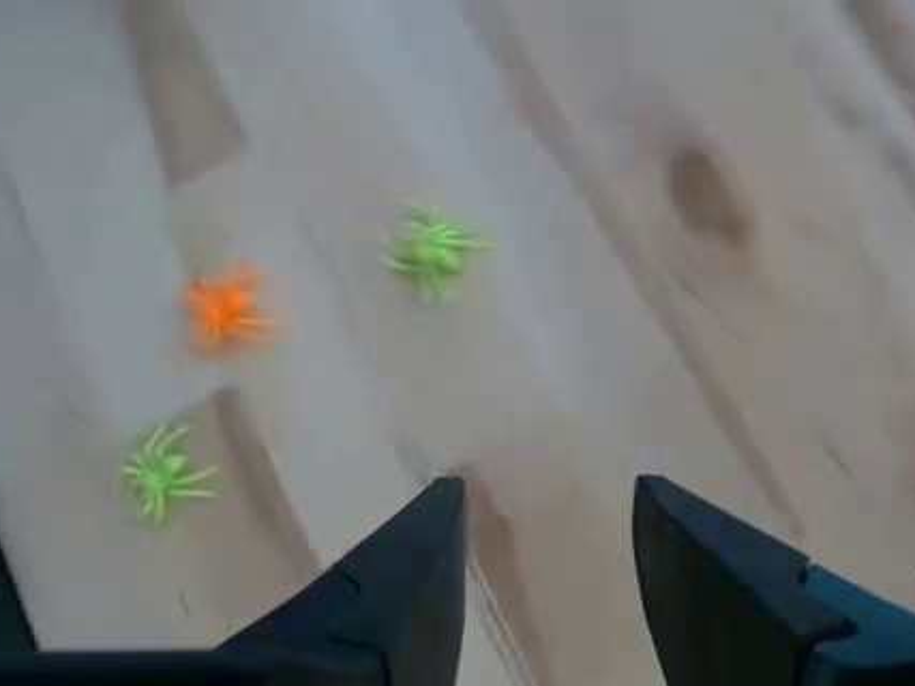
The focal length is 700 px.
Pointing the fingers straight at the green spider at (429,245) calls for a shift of 31 mm left and 20 mm up.
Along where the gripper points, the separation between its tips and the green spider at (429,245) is 123 mm.
